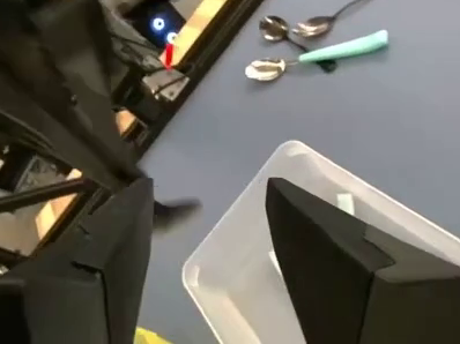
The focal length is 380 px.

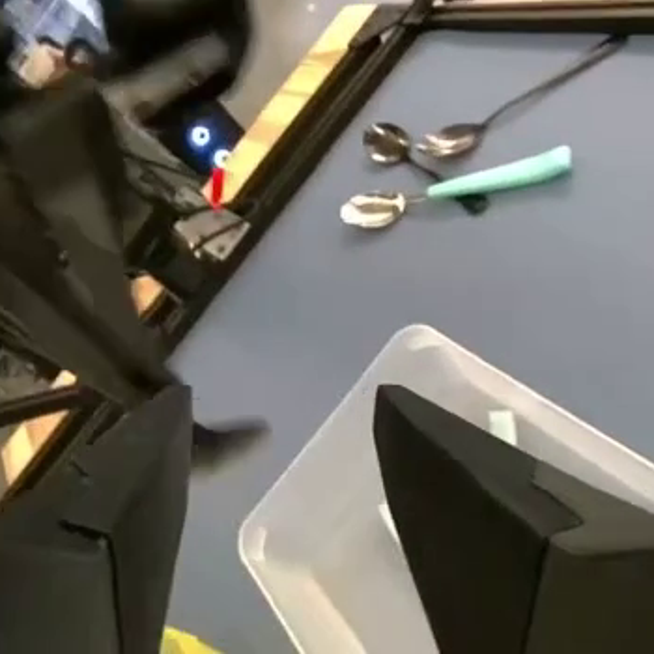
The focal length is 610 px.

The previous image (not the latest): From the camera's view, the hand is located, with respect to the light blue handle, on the left.
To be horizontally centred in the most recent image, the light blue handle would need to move left.
